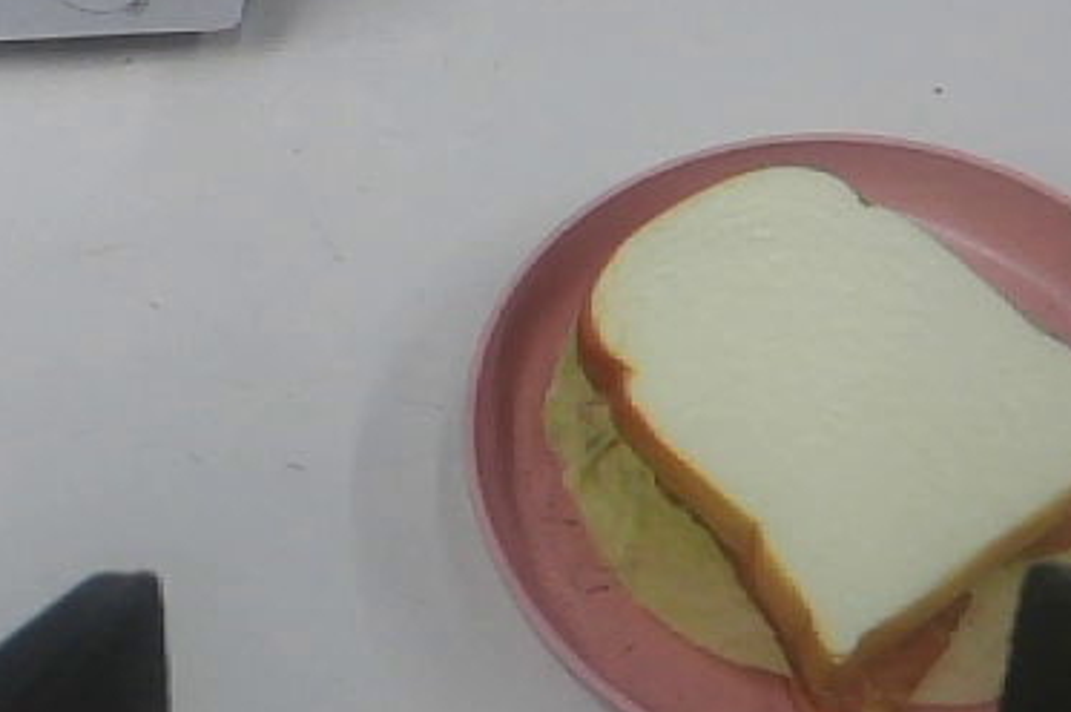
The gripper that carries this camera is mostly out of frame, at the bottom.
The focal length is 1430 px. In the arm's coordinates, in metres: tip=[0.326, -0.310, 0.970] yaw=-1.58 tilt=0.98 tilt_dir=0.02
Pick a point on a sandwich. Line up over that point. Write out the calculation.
Sandwich: pixel (862, 420)
Spot straight below the gripper: below the image
Offset right in the image ≈ 0.069 m
Offset up in the image ≈ 0.139 m
Image right, in the arm's axes = (cos(yaw), sin(yaw)) = (cos(-1.58), sin(-1.58)) = (-0.009, -1.000)
Image up, in the arm's axes = (-sin(yaw), cos(yaw)) = (1.000, -0.009)
Move = offset right × image right + offset up × image up = 0.069 × (-0.009, -1.000) + 0.139 × (1.000, -0.009) = (0.138, -0.070) m
New position = tip + move = (0.326, -0.310) + (0.138, -0.070) = (0.464, -0.380) m
Distance to move = √(0.138² + (-0.070)²) = 0.155 m
Lined up before moving (within 0.02 m)? 0.155 ≥ 0.02, so no
